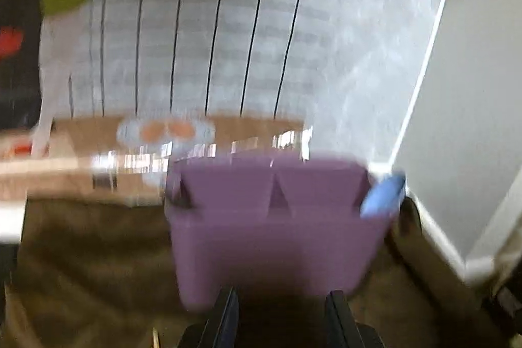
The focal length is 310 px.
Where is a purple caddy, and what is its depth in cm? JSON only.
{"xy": [273, 228], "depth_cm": 22.3}
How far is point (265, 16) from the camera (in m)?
0.277
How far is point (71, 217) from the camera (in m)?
0.299
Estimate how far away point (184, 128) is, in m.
0.341
